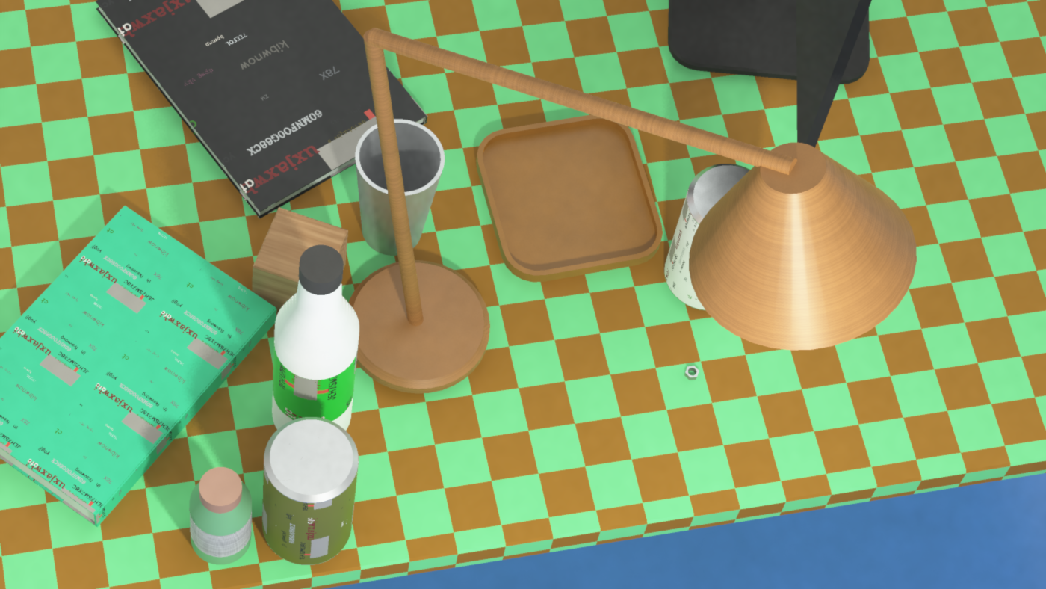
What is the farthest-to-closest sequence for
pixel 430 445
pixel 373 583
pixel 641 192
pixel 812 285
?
1. pixel 373 583
2. pixel 641 192
3. pixel 430 445
4. pixel 812 285

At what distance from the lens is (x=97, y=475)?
6.059ft

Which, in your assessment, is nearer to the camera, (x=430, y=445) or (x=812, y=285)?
(x=812, y=285)

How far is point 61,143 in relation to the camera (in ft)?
6.571

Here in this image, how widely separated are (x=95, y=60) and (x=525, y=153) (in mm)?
357

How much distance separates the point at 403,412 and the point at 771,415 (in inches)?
11.23

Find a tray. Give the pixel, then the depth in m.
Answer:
(568,198), 2.023 m

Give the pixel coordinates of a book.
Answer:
(261, 86)

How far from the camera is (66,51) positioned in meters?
2.044

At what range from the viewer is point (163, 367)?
189.4 cm

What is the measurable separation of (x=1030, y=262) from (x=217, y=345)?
0.659 metres

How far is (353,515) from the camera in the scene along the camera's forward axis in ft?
6.157

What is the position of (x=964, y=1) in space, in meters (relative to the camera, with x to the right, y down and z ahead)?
(0.378, -0.251, 2.161)

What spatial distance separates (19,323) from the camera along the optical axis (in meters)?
1.899

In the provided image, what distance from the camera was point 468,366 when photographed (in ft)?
6.325

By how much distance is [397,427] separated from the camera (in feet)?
6.282

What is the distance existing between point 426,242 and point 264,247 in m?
0.145

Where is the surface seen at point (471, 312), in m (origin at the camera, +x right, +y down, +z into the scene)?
(-0.040, 0.014, 1.947)

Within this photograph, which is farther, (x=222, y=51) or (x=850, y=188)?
(x=222, y=51)
